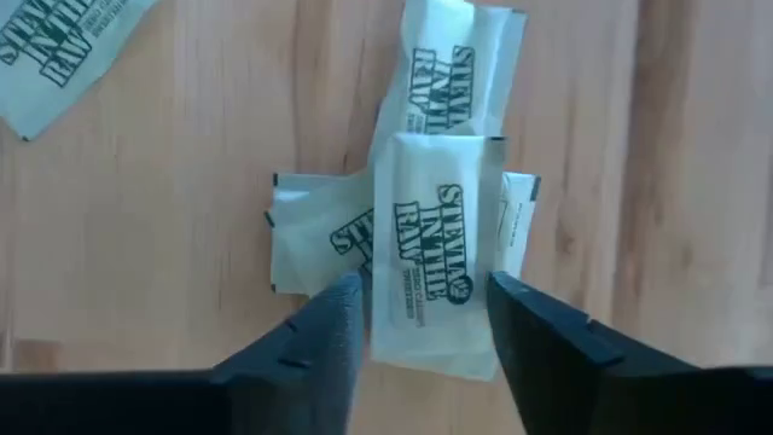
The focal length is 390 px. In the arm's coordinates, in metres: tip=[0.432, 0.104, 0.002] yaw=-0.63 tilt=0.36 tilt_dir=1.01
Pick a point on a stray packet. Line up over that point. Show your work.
Stray packet: at (447, 98)
Where the gripper would land: (428, 285)
Offset right in the picture ≈ 0.004 m
Offset up in the picture ≈ 0.049 m
Picture right, in the arm's axes = (cos(yaw), sin(yaw)) = (cos(-0.63), sin(-0.63)) = (0.808, -0.589)
Picture up, in the arm's axes = (-sin(yaw), cos(yaw)) = (0.589, 0.808)
Move = offset right × picture right + offset up × picture up = 0.004 × (0.808, -0.589) + 0.049 × (0.589, 0.808) = (0.032, 0.037) m
New position = tip + move = (0.432, 0.104) + (0.032, 0.037) = (0.464, 0.141) m
Length of the move = √(0.032² + 0.037²) = 0.049 m
Lined up before the move (within 0.02 m)? 0.049 ≥ 0.02, so no
